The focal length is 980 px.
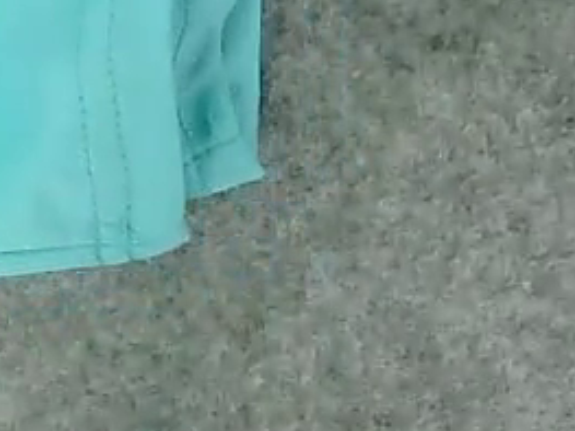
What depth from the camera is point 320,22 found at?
0.704ft

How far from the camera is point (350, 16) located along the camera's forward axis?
21.5 cm

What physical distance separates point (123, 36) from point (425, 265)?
87mm

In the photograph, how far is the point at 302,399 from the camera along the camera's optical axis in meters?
0.235

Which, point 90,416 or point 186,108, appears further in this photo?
point 90,416

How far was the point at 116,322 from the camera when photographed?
8.92 inches

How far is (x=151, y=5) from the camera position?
18.9cm

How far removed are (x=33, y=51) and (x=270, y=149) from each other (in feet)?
0.179

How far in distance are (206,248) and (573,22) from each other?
9.3 cm

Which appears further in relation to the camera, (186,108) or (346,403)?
(346,403)

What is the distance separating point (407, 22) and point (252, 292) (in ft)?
0.224

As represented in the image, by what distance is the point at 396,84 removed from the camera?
219 mm

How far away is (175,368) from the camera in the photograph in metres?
0.230

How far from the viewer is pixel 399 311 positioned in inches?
9.10

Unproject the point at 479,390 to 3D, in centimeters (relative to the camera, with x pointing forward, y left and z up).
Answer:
(23.8, -4.7, -4.2)

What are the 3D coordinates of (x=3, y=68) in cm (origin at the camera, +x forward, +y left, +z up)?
(20.0, 5.7, 2.9)

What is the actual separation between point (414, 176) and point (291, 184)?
0.028 metres

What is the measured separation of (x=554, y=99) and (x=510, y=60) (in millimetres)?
13

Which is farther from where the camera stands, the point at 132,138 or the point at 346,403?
the point at 346,403

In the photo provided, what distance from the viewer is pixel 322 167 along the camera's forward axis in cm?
22.2

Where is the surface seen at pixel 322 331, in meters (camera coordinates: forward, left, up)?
(0.231, -0.008, -0.027)
